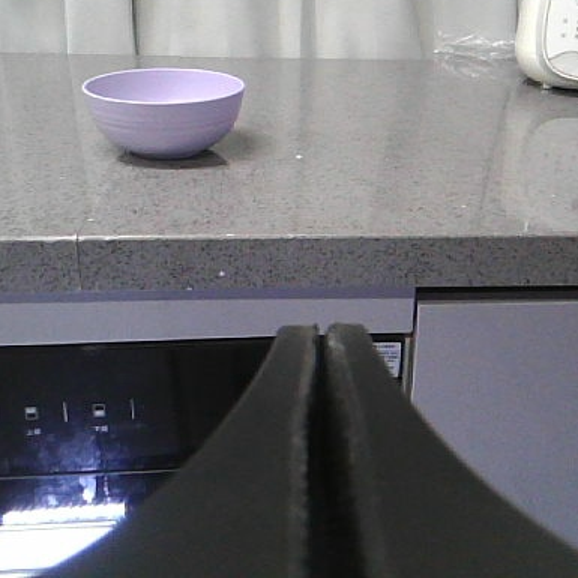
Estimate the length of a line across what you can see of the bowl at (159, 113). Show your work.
Actual size ≈ 11.4 cm
Opposite edges: (92, 113), (237, 113)
Size in the image = 237 - 92 = 145 px
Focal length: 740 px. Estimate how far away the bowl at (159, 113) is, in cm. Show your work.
Depth = focal length · actual size / size in the image = 740 · 11.4 / 145 = 58.2 cm
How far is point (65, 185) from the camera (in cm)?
55.9
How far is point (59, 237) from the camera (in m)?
0.472
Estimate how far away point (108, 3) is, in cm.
103.3
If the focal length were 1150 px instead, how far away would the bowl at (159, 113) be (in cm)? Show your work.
Depth = focal length · actual size / size in the image = 1150 · 11.4 / 145 = 90.4 cm
